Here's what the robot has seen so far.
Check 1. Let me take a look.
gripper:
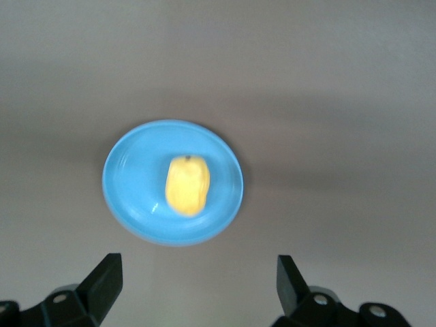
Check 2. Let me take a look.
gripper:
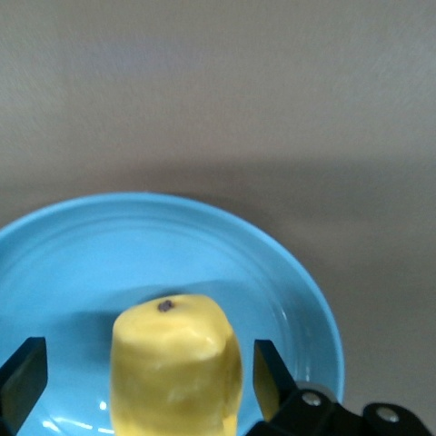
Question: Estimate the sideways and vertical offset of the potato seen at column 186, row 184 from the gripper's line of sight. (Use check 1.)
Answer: left 1.2 inches, up 0.5 inches

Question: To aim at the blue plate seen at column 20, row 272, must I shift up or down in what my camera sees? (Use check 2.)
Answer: up

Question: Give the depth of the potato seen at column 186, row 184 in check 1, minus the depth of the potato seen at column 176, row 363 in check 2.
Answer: 8.2 inches

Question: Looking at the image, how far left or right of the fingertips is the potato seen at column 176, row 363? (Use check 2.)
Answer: right 0.4 inches

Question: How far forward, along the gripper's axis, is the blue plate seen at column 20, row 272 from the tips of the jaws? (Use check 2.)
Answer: 0.5 inches

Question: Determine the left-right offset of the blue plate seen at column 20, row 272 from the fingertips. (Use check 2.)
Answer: left 2.6 inches

